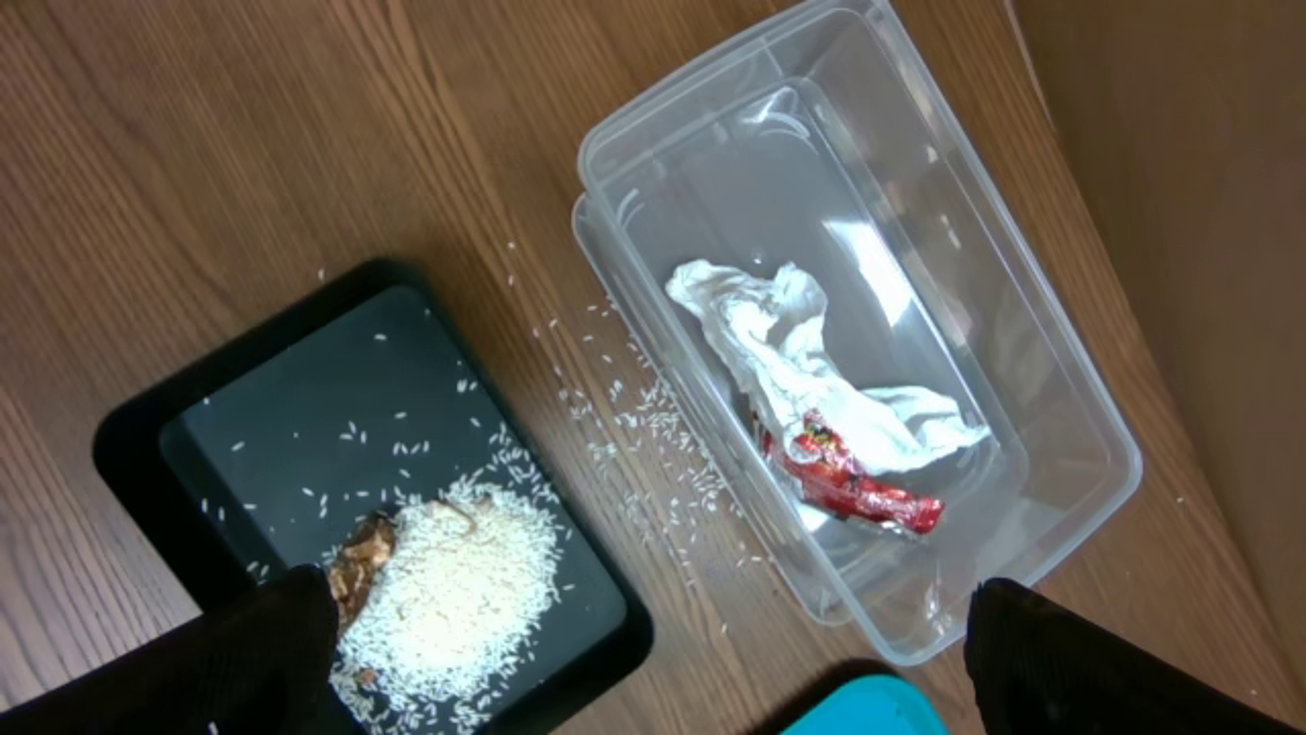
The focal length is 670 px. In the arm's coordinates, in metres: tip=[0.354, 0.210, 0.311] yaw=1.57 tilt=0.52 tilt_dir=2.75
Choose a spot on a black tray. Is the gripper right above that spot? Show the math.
Black tray: pixel (360, 358)
Going straight down, the gripper lands at: (541, 433)
Gap right in the picture ≈ -0.105 m
Gap up in the picture ≈ 0.044 m
Picture right, in the arm's axes = (cos(yaw), sin(yaw)) = (cos(1.57), sin(1.57)) = (0.001, 1.000)
Picture up, in the arm's axes = (-sin(yaw), cos(yaw)) = (-1.000, 0.001)
Move = gap right × picture right + gap up × picture up = -0.105 × (0.001, 1.000) + 0.044 × (-1.000, 0.001) = (-0.044, -0.105) m
New position = tip + move = (0.354, 0.210) + (-0.044, -0.105) = (0.310, 0.105) m
Length of the move = √((-0.044)² + (-0.105)²) = 0.114 m
Lined up (within 0.02 m)? 0.114 ≥ 0.02, so no
